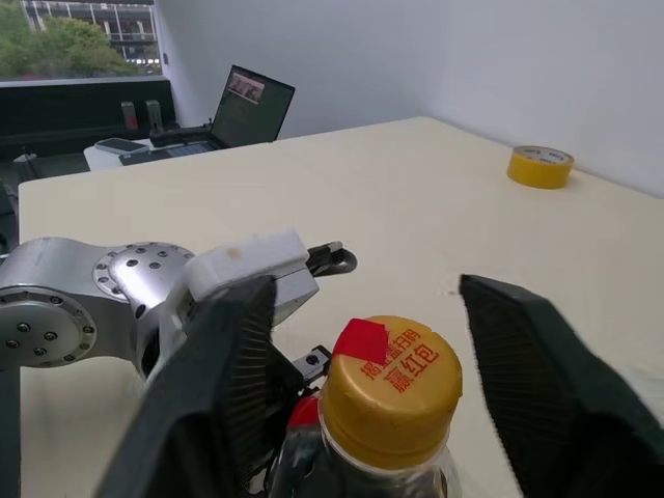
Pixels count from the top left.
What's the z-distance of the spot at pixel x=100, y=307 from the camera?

Around 201 millimetres.

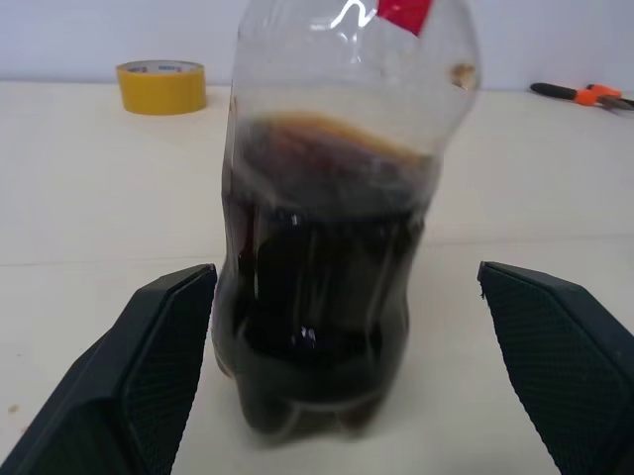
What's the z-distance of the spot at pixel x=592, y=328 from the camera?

Around 66 millimetres.

